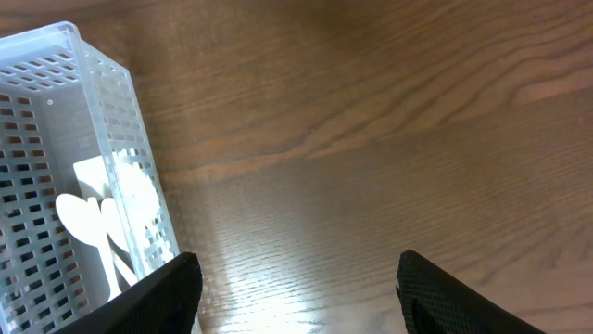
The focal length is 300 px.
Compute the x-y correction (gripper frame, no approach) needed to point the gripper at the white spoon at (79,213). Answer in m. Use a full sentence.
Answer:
To line the gripper up with the white spoon at (79,213) in its own frame, it should move 0.220 m left and 0.100 m down.
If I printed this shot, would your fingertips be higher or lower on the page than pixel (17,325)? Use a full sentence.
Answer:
In the shot, the fingertips appear higher than pixel (17,325).
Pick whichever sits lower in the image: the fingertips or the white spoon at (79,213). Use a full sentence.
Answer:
In the image, the fingertips appear lower than the white spoon at (79,213).
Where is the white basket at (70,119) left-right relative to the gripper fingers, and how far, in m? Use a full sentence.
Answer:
Centering the tool tip on the white basket at (70,119) calls for a sideways translation of 0.238 m left.
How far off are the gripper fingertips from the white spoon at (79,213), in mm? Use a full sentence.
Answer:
From the end effector fingertips to the white spoon at (79,213) it is 302 mm.
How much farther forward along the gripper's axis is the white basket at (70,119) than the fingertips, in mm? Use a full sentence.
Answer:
Projected onto the approach axis, the distance from the fingertips to the white basket at (70,119) comes to 235 mm.
